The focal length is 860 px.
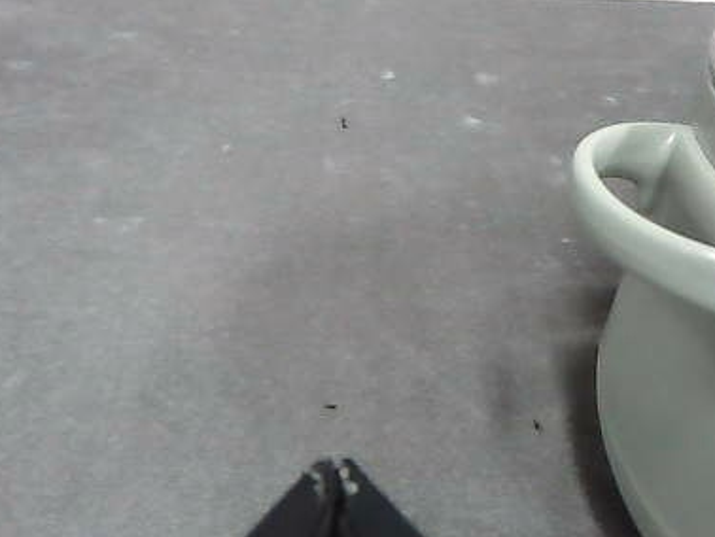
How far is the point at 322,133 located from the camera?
0.490 m

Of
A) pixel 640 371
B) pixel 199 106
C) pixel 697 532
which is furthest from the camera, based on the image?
pixel 199 106

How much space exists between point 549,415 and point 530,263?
0.326 ft

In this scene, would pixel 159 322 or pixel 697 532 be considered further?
pixel 159 322

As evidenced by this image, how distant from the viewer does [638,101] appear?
21.58 inches

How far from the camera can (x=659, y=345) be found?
9.04 inches

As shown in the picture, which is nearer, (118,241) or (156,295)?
(156,295)

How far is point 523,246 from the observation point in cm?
39.9

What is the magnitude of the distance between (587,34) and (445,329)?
15.20 inches

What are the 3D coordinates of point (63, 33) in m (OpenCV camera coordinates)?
(-0.205, -0.164, 0.604)

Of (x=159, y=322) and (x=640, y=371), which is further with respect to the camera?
(x=159, y=322)

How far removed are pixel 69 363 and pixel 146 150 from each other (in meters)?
0.178

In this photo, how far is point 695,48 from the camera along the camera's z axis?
0.634 m

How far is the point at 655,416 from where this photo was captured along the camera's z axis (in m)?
0.232

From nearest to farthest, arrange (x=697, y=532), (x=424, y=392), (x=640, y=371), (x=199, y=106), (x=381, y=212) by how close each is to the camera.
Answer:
(x=697, y=532) → (x=640, y=371) → (x=424, y=392) → (x=381, y=212) → (x=199, y=106)

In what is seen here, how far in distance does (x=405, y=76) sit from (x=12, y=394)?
35.3 cm

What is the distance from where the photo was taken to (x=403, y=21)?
0.660 meters

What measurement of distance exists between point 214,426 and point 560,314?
15.2 cm

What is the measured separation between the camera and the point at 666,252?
0.182m

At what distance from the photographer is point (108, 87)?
0.531m

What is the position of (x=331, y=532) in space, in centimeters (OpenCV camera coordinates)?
(-0.3, 3.3, 10.7)

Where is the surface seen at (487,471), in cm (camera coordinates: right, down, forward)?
(4.2, 6.7, 28.0)

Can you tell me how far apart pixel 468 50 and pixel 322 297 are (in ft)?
1.049
